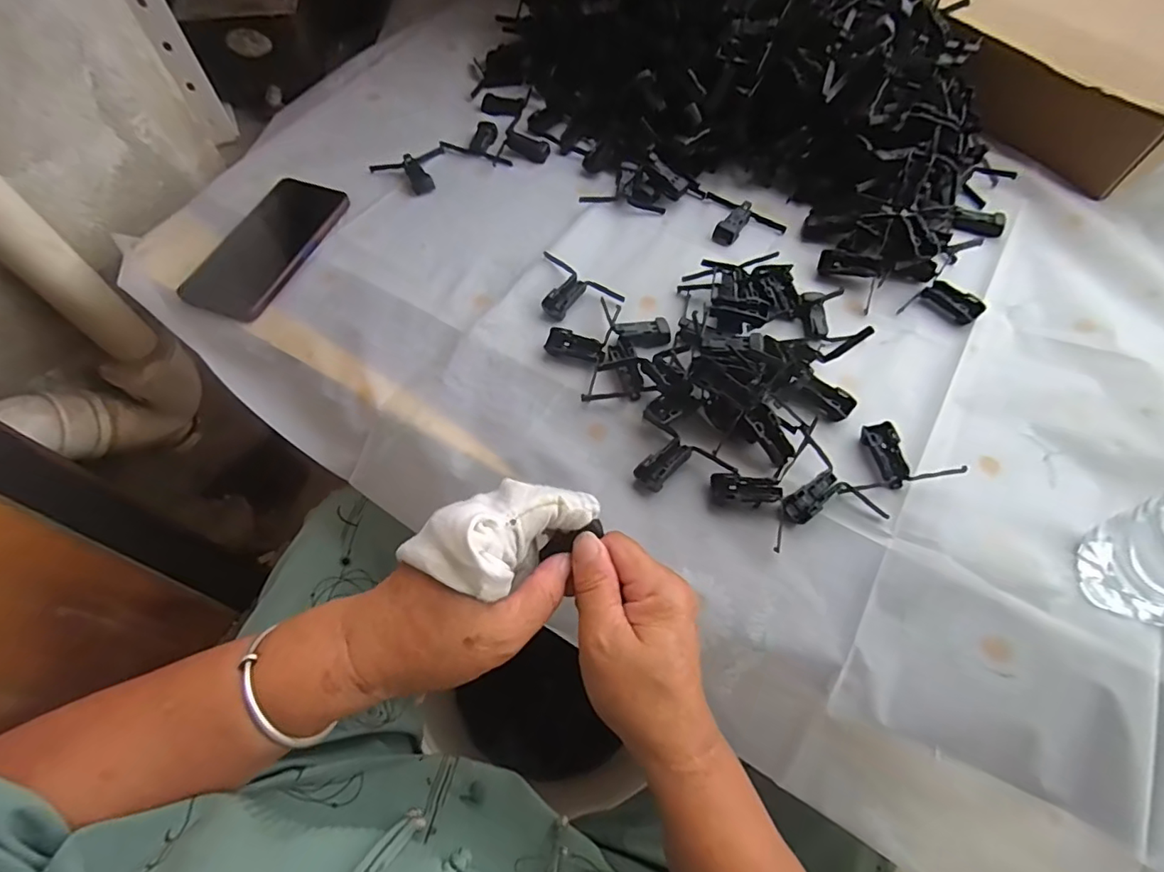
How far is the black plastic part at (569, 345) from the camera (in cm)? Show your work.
Endpoints: (546, 339), (604, 355)
True size ≈ 4.9 cm
Apparent size = √((604 - 546)² + (355 - 339)²) = 60 px
Focal length ≈ 540 px
Depth = focal length · true size / apparent size = 540 · 4.9 / 60 = 44.1 cm
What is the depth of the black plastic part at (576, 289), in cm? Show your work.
Endpoints: (543, 253), (625, 301)
True size ≈ 8.3 cm
Apparent size = √((625 - 543)² + (301 - 253)²) = 95 px
Depth = focal length · true size / apparent size = 540 · 8.3 / 95 = 47.2 cm
